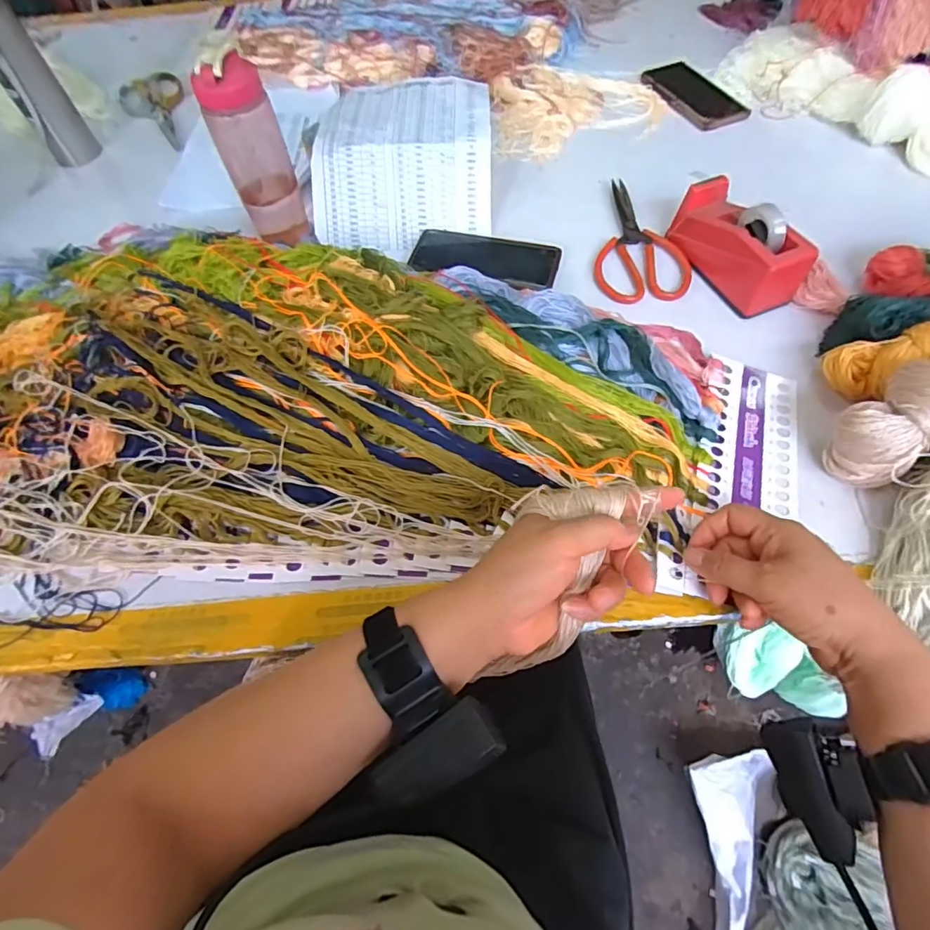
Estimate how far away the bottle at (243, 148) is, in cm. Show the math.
Opposite edges: (223, 59), (301, 242)
Actual size ~ 21.5 cm
Size in pixels = sqrt((301 - 223)**2 + (242 - 59)**2) = 199 px
Focal length ~ 520 px
Distance from the camera = focal length * actual size / size in pixels = 520 * 21.5 / 199 = 56.2 cm
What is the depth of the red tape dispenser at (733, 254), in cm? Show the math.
Opposite edges: (679, 205), (796, 293)
Actual size ~ 15.4 cm
Size in pixels = sqrt((796 - 679)**2 + (293 - 205)**2) = 146 px
Distance from the camera = focal length * actual size / size in pixels = 520 * 15.4 / 146 = 54.8 cm
